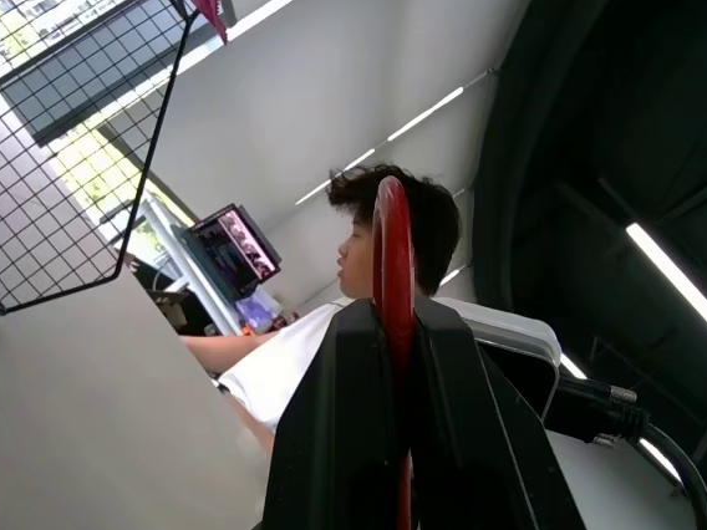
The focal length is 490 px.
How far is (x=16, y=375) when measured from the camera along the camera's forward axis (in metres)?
0.284

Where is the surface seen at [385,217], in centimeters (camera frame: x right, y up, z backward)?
(0.5, 0.8, -8.5)

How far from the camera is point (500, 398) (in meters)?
0.068

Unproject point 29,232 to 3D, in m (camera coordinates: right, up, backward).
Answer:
(-0.289, 0.029, -0.429)

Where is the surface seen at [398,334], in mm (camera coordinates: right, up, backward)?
(7, -11, -81)

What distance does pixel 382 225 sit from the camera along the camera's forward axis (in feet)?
0.284

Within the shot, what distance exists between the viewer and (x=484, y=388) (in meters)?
0.068

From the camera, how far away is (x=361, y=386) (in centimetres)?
6.9

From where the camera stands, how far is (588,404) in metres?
0.148

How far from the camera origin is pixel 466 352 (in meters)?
0.073

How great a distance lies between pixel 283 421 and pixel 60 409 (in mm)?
294

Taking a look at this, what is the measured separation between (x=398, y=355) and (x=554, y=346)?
0.089 m

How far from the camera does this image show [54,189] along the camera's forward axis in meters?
0.569

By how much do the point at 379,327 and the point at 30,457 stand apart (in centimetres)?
25.6

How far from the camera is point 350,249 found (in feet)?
2.897

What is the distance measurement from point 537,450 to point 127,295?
0.577 metres

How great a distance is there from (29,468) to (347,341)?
25.0 centimetres
